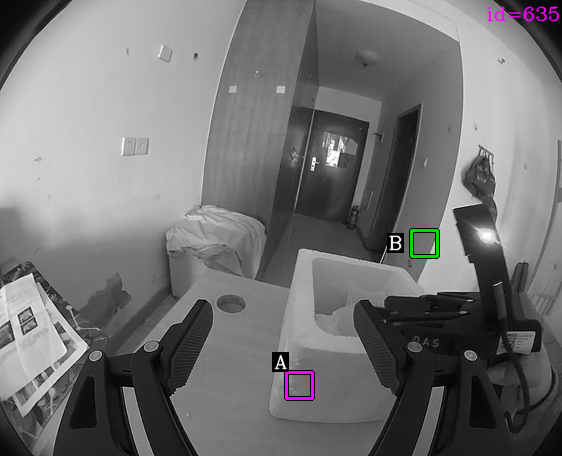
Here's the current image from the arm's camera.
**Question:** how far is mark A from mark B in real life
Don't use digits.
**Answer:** One hundred seventy-seven centimetres.

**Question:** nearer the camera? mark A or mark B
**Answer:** Mark A.

